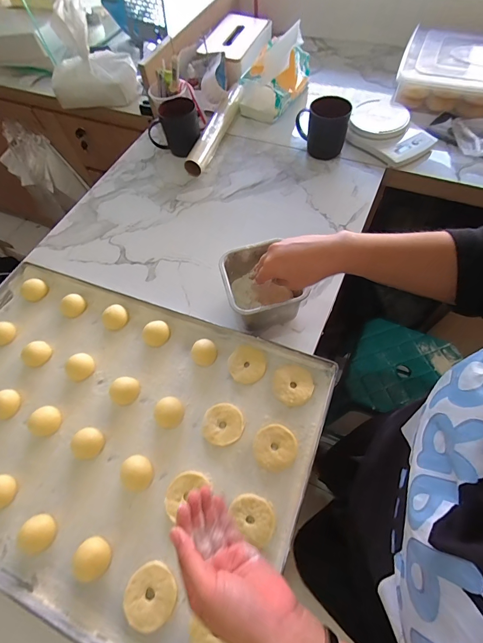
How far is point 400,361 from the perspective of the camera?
0.83 metres

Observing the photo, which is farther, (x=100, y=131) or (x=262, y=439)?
(x=100, y=131)

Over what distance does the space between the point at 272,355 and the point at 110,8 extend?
3.852ft

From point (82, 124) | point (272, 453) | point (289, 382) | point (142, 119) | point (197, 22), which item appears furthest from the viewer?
point (197, 22)

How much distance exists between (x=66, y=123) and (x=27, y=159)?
0.23 meters

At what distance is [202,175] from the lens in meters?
0.70

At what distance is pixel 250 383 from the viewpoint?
0.47m

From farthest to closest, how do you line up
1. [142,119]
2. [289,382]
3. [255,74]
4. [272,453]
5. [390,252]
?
[142,119] → [255,74] → [289,382] → [272,453] → [390,252]

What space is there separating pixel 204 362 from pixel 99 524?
0.25m

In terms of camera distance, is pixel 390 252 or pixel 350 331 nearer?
pixel 390 252

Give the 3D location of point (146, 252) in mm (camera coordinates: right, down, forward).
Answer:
(-187, -136, 606)

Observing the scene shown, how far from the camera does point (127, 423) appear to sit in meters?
0.46

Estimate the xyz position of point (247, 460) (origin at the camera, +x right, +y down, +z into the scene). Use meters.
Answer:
(0.009, 0.190, 0.422)

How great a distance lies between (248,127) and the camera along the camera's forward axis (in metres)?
0.80

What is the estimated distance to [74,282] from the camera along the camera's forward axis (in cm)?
56.8

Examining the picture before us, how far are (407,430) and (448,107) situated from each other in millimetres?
748

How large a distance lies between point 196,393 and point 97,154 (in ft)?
3.31

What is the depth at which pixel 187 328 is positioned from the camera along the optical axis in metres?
0.52

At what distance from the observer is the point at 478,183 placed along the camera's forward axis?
604 mm

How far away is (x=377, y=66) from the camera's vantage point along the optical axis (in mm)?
831

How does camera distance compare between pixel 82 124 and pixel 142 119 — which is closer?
pixel 142 119

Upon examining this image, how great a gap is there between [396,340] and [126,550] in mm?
769

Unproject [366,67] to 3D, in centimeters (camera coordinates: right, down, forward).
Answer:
(33.7, -68.8, 83.4)
